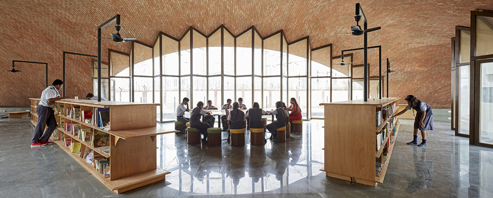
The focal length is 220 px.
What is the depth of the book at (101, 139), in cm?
380.5
